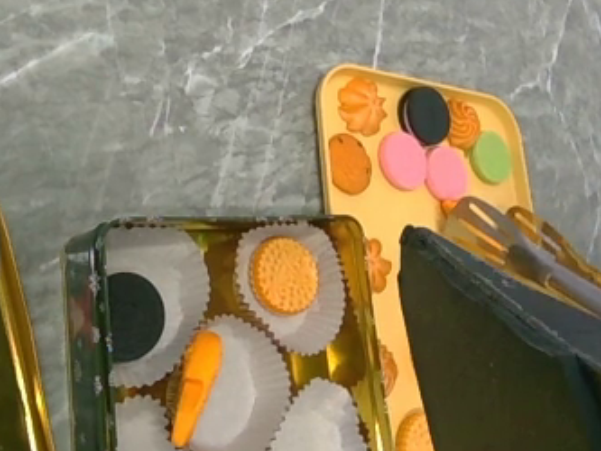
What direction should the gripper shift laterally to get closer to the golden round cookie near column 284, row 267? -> Right
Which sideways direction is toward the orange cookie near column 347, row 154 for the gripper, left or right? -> Right
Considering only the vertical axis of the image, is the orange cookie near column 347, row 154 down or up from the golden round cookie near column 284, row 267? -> Up
